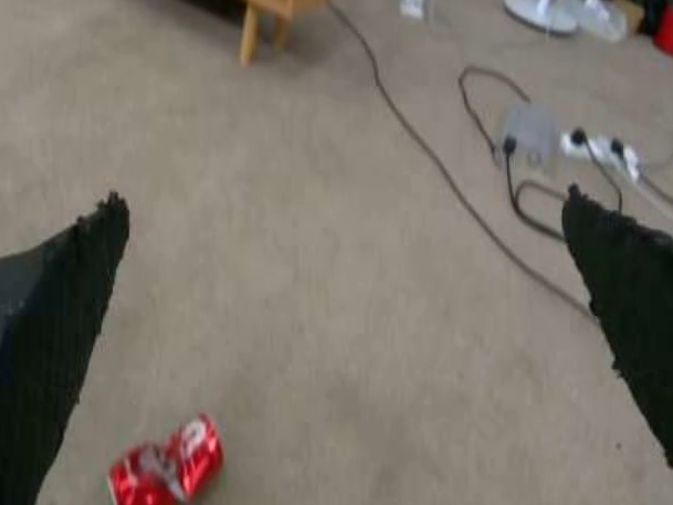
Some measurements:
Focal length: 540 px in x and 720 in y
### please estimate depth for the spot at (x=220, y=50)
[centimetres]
Looks like 147.3 centimetres.

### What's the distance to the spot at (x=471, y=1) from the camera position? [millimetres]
Close to 2403 millimetres.

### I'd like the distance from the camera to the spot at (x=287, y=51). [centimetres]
Close to 157.5 centimetres.

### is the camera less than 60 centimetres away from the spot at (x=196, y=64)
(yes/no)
no

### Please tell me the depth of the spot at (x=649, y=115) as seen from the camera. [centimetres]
The depth is 191.4 centimetres.

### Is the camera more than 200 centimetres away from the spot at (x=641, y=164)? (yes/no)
no

